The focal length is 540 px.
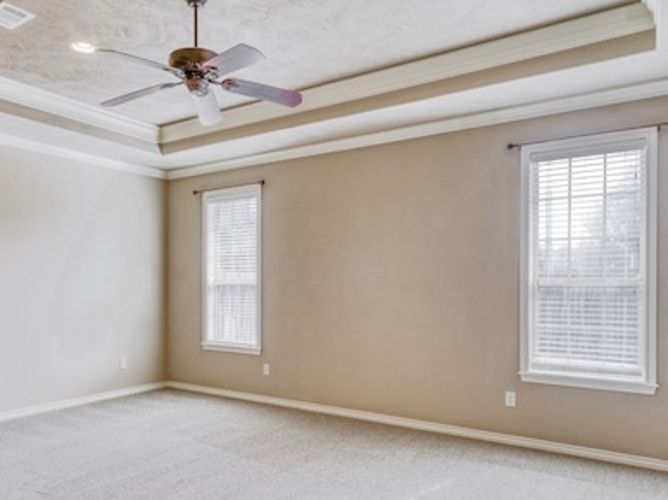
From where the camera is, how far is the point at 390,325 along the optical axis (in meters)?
5.07

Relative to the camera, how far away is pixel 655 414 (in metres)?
3.91

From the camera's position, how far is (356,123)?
15.9ft

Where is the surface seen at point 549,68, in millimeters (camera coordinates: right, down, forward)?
(1424, -1201, 3810)

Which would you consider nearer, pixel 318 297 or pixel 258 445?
pixel 258 445

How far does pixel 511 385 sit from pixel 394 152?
2.31 metres

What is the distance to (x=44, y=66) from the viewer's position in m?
4.06

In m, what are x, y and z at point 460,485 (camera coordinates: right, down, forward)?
(0.82, 1.54, 3.47)

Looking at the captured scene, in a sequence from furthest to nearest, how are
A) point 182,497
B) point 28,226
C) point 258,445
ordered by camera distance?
1. point 28,226
2. point 258,445
3. point 182,497

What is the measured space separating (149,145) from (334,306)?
266 centimetres

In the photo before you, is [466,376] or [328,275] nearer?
[466,376]

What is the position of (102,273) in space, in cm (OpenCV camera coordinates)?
(-265, 27, 592)

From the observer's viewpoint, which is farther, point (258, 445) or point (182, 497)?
point (258, 445)

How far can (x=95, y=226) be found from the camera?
588 cm

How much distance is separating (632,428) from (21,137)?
5831 mm

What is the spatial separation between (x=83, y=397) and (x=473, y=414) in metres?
4.05

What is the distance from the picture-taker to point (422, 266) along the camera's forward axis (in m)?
4.93

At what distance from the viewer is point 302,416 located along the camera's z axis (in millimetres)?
5228

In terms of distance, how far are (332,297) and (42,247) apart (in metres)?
3.03

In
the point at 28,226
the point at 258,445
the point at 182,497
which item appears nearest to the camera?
the point at 182,497

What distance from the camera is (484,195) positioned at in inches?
184

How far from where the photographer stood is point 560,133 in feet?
14.4

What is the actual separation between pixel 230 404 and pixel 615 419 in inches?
142
